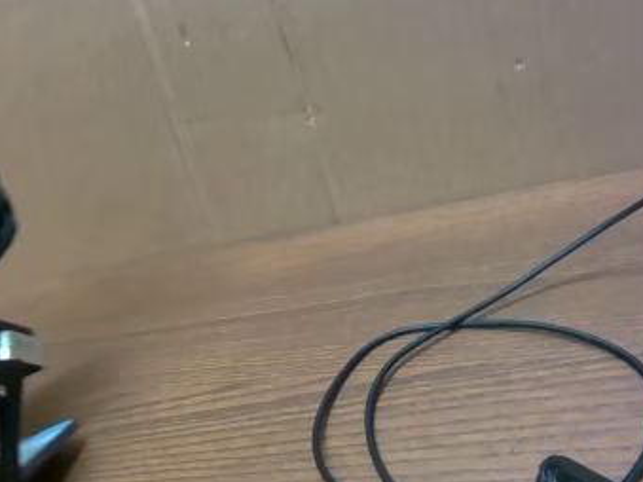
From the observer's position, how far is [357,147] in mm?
615

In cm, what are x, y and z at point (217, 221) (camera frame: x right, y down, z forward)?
(-11.9, -2.2, 68.7)

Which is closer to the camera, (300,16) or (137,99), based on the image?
(300,16)

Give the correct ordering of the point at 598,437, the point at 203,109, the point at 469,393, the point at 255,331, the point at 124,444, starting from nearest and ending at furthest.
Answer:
1. the point at 598,437
2. the point at 469,393
3. the point at 124,444
4. the point at 255,331
5. the point at 203,109

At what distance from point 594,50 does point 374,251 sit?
0.791ft

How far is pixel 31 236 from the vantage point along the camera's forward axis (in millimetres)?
758

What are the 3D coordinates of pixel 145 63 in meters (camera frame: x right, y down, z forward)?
(-0.183, -0.184, 0.625)

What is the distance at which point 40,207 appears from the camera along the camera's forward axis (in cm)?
73.3

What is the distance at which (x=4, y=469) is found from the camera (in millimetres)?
333

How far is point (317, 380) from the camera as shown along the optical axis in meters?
0.423

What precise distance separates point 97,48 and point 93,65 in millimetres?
19

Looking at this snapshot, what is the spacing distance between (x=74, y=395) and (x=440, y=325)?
0.990 feet

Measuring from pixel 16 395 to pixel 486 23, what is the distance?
0.466 m

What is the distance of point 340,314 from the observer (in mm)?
491

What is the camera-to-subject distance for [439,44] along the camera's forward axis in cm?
56.0

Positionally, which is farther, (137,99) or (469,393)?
(137,99)

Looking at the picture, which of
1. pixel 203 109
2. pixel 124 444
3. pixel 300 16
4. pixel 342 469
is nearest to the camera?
pixel 342 469

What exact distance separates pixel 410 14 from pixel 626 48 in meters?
0.173

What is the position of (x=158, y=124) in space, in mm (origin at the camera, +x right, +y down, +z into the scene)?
(-177, -126, 651)

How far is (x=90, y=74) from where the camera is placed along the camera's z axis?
0.643 m

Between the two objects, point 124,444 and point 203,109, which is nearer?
point 124,444

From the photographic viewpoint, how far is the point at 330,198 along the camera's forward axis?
64.5 centimetres

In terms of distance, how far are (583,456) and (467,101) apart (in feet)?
1.141
